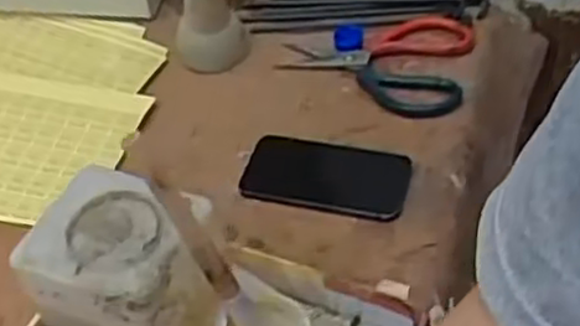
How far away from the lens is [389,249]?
28.17 inches

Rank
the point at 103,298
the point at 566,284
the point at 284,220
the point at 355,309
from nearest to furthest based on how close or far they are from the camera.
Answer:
1. the point at 566,284
2. the point at 103,298
3. the point at 355,309
4. the point at 284,220

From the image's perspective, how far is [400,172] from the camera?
77.9 centimetres

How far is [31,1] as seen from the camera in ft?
3.125

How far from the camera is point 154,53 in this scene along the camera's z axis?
0.916 metres

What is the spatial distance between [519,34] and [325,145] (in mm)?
316

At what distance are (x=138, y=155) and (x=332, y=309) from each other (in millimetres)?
261

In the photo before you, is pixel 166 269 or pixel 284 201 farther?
pixel 284 201

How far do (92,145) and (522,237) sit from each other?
571 millimetres

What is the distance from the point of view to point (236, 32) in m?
0.898

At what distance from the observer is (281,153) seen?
0.808 metres

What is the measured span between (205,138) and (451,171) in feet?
0.781

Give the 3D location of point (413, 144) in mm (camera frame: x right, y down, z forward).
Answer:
(116, -17, 803)

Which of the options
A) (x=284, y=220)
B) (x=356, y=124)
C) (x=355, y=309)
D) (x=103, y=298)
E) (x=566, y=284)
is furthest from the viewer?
(x=356, y=124)

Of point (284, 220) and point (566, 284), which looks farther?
point (284, 220)

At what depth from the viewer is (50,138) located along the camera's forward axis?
0.838m

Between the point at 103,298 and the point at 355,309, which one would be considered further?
the point at 355,309

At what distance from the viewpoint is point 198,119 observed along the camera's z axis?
84.7cm

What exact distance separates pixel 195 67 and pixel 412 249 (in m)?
0.324

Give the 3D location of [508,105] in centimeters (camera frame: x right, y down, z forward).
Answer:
(23.7, -6.2, 92.4)

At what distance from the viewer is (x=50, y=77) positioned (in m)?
0.909

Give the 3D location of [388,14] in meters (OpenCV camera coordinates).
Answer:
(0.108, -0.163, 0.942)

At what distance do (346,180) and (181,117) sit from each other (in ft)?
0.604
